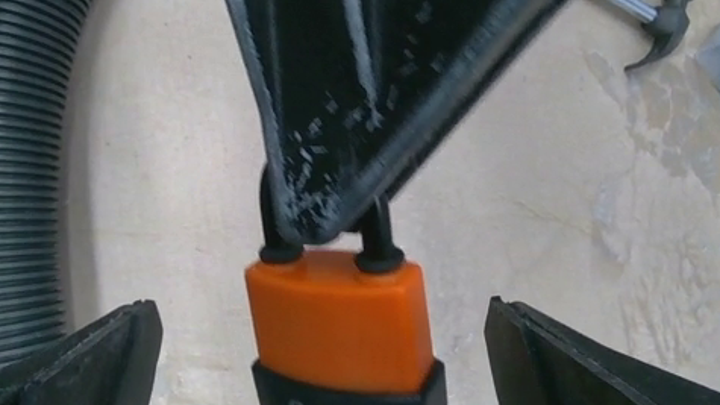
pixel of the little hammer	(664, 18)
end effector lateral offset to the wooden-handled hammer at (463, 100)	not found
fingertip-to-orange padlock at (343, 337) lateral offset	right: 0.4 cm
